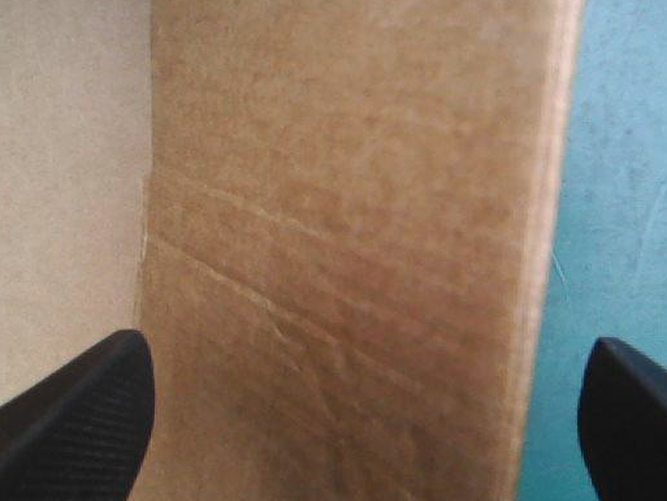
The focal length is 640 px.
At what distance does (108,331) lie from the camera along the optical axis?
0.21 metres

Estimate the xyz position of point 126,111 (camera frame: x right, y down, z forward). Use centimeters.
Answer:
(-6.1, -4.1, 19.0)

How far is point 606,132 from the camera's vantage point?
173 mm

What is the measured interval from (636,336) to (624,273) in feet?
0.06

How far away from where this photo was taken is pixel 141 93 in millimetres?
188

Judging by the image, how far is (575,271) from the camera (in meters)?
0.18

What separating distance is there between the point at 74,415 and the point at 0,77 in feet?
0.45

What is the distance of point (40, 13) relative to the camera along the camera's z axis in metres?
0.19

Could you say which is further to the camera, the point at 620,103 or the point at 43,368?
the point at 43,368

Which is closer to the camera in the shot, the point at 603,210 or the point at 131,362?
the point at 131,362

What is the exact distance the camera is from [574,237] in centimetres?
18.2

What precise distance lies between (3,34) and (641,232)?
0.19 m

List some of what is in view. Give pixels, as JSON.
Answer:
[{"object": "side wall", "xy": [337, 254]}]

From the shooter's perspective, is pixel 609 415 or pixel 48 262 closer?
pixel 609 415

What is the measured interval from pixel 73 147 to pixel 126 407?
0.11m

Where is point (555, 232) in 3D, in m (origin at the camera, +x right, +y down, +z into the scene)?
(0.064, -0.005, 0.182)

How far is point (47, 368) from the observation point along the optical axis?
21.7 centimetres

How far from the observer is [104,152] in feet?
0.64
